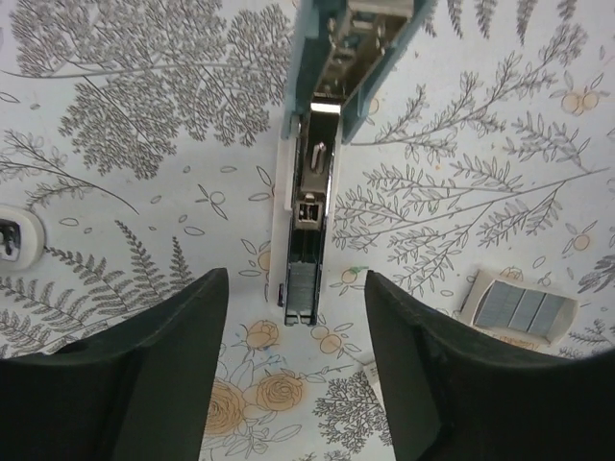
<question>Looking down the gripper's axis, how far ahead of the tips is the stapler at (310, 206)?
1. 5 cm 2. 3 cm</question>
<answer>2.</answer>
